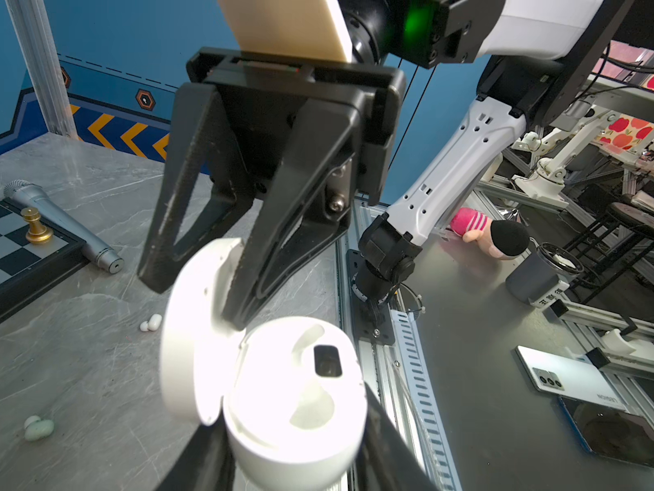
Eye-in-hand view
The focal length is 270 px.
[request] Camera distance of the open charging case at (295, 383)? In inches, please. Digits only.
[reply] 2.8
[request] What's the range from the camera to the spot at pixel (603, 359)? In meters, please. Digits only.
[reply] 0.592
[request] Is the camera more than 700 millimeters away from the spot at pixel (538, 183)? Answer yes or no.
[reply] yes
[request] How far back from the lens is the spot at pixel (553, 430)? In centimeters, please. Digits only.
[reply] 46.3
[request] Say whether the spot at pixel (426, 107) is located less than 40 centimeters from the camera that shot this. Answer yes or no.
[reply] no
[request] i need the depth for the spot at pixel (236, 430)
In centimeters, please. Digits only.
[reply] 6.4
